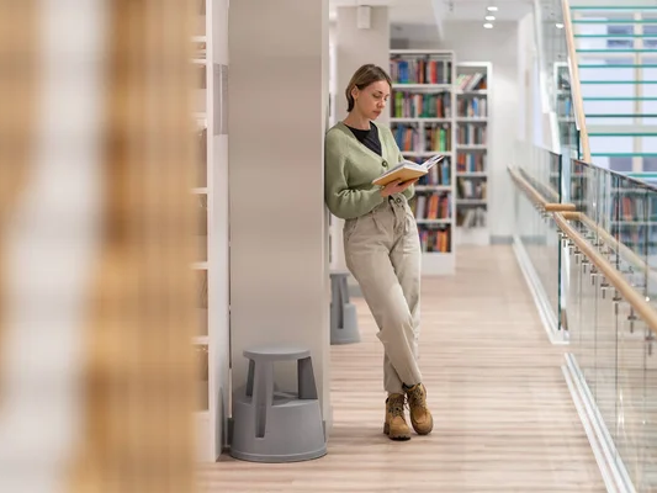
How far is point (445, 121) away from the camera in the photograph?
42.2ft

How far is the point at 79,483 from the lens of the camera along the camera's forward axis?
917 millimetres

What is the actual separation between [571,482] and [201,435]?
1.42m

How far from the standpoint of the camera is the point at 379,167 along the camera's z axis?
5.21 m

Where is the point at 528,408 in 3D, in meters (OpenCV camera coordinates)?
(0.97, 0.79, 5.98)

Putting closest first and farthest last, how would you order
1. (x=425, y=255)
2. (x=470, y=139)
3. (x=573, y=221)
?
(x=573, y=221), (x=425, y=255), (x=470, y=139)

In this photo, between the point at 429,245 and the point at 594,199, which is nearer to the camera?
the point at 594,199

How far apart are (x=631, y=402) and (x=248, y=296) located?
167cm

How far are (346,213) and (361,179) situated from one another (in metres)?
0.19

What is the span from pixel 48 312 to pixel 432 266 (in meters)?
11.6

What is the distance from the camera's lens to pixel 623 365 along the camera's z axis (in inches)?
173

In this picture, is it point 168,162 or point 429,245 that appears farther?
point 429,245

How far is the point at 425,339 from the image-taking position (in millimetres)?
8239

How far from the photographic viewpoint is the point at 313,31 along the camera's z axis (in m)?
5.02

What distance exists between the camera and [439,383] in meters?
6.65

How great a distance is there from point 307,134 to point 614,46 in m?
11.5

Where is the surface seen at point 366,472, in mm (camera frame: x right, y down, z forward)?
(146, 864, 4706)

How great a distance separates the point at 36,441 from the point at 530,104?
45.4 feet

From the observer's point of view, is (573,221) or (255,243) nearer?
(255,243)

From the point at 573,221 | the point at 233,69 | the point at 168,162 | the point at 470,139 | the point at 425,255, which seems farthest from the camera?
the point at 470,139

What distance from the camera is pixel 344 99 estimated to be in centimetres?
1022

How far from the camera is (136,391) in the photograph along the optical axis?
35.8 inches

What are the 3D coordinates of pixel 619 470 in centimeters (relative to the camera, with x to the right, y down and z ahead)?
(106, 81, 447)
